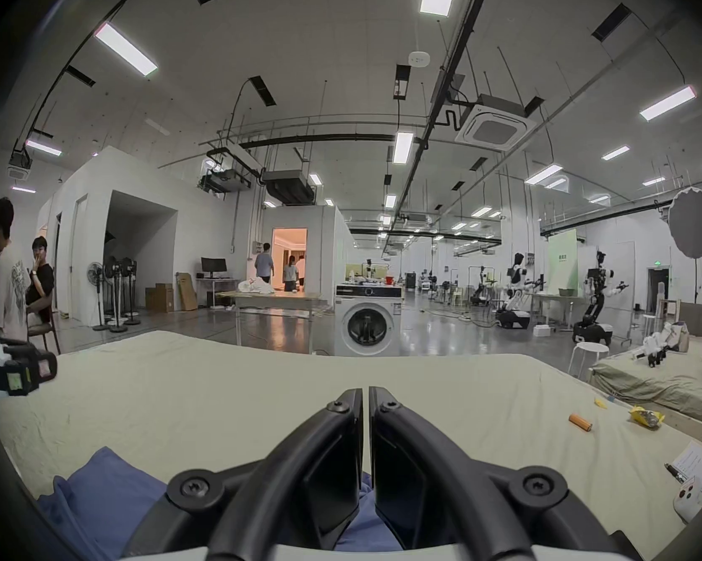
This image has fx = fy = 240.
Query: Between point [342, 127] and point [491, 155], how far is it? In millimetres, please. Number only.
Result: 4766
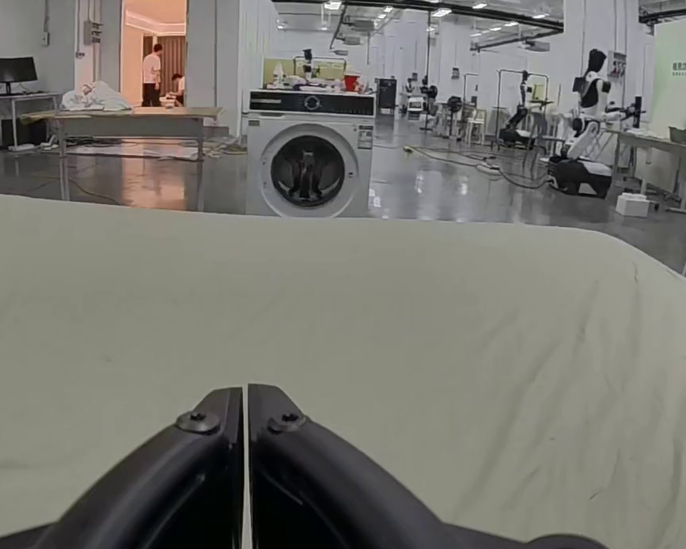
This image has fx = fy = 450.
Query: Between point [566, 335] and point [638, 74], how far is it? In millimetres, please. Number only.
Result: 7312
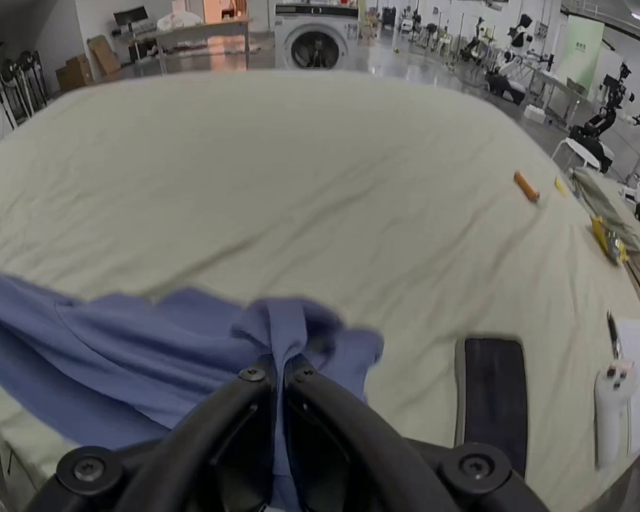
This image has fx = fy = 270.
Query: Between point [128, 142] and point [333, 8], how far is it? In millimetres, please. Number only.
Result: 1713
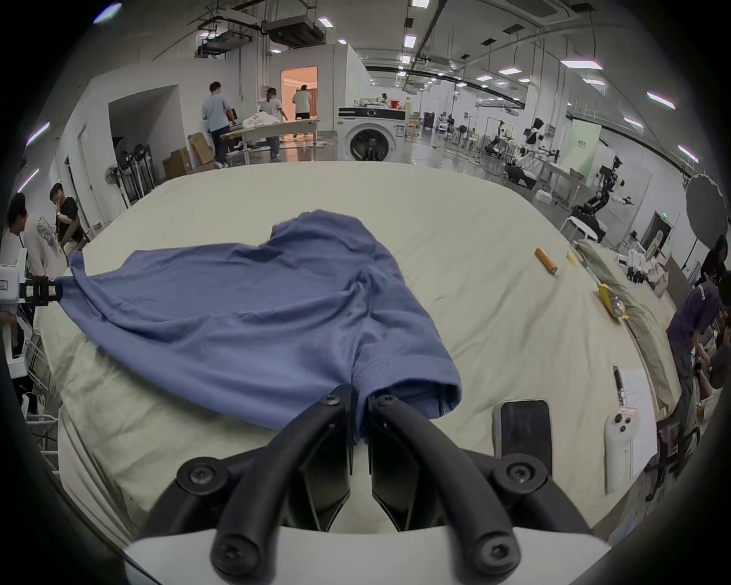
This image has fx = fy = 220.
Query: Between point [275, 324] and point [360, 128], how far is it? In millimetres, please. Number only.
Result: 1929
